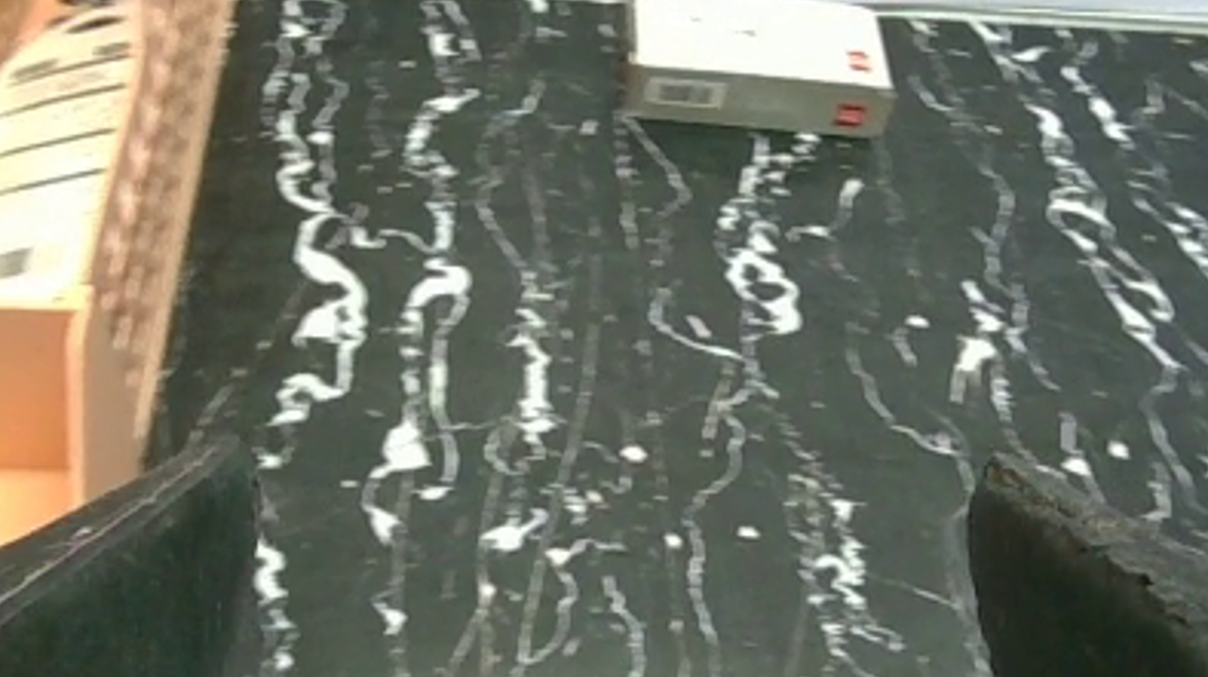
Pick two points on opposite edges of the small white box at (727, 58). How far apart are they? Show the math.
True size ≈ 11.3 cm
Edge pixels: (631, 49), (887, 73)
Size in the image = √((887 - 631)² + (73 - 49)²) = 257 px
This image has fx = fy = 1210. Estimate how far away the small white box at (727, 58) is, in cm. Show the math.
Distance = focal length × true size / size in the image = 1210 × 11.3 / 257 = 53.2 cm
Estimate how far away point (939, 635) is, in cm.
40.2
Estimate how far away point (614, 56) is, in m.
0.560
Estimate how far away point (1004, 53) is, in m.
0.603
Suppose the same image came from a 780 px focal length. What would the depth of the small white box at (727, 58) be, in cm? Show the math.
Distance = focal length × true size / size in the image = 780 × 11.3 / 257 = 34.3 cm
